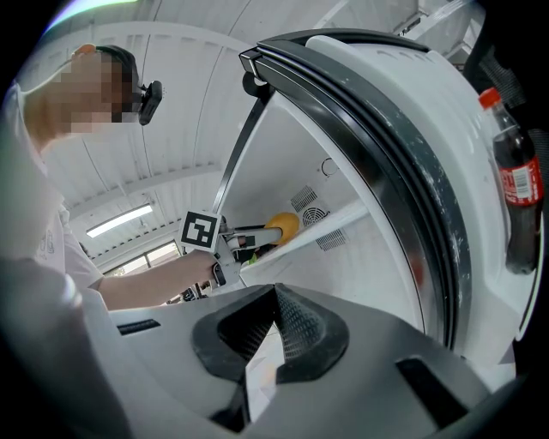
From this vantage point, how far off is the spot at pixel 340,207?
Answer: 30.1 cm
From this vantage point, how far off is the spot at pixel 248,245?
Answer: 23.6 cm
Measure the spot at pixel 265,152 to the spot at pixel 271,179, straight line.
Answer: 10.2 cm
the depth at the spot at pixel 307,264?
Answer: 43.8 cm
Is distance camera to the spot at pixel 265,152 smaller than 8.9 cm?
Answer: no
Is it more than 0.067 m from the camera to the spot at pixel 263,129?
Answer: yes
